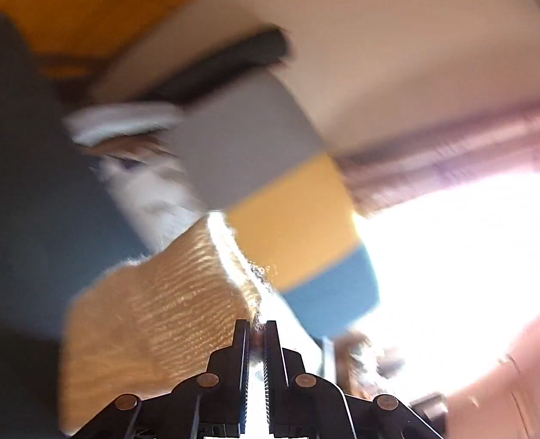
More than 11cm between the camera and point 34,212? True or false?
True

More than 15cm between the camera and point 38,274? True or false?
True

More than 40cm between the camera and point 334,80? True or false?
True

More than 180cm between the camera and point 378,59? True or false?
False

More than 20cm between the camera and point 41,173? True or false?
True

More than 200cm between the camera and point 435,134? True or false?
False

